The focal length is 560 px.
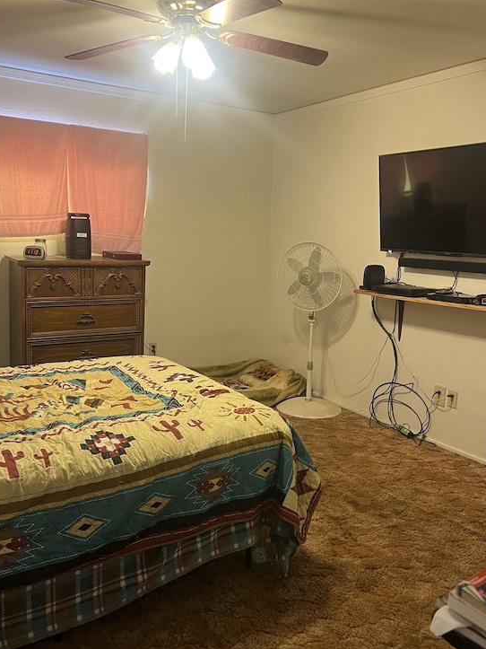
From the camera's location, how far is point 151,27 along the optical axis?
292 centimetres

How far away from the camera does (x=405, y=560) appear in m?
2.42

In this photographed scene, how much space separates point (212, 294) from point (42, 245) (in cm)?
153

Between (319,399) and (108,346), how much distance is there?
174 cm

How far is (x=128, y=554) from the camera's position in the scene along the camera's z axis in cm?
187

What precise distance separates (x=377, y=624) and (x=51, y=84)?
12.4 ft

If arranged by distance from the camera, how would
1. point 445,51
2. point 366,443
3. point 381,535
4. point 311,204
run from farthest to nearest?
point 311,204
point 366,443
point 445,51
point 381,535

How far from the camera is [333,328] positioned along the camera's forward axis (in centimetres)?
447

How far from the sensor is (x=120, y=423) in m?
2.02

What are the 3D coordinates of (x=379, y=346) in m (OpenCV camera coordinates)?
(0.98, 0.15, 4.08)

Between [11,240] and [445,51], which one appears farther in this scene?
[11,240]

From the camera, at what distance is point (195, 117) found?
4575 millimetres

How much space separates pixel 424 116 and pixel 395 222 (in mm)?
692

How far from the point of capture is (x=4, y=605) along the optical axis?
5.48 ft

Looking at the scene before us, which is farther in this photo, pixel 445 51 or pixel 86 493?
pixel 445 51

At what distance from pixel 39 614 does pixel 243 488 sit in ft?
2.52

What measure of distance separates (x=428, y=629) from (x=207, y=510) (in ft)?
2.88

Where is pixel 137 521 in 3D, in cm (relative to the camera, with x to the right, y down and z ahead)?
(-34, 64, 186)

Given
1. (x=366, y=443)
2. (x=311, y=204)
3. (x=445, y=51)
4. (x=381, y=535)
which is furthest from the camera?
(x=311, y=204)

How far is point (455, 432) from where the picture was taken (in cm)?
360

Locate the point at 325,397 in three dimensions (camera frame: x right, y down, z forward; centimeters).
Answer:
(66, 59, 459)

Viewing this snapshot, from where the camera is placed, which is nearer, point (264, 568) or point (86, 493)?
point (86, 493)

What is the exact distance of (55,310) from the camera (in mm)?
3618
